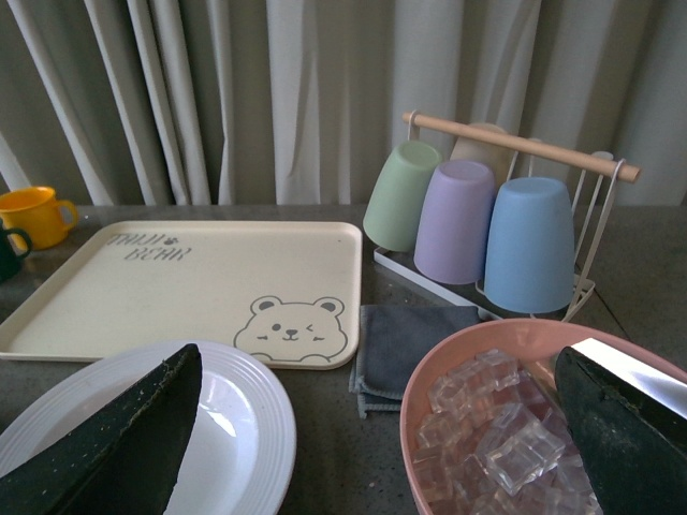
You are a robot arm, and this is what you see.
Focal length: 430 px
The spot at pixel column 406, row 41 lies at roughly 54.0 cm from the camera.
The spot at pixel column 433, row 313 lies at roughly 43.6 cm from the camera.
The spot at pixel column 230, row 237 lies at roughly 60.7 cm from the camera.
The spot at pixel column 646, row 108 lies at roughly 60.4 cm from the camera.
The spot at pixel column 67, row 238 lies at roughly 62.1 cm from the camera.
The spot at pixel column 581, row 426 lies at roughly 9.0 cm from the camera.
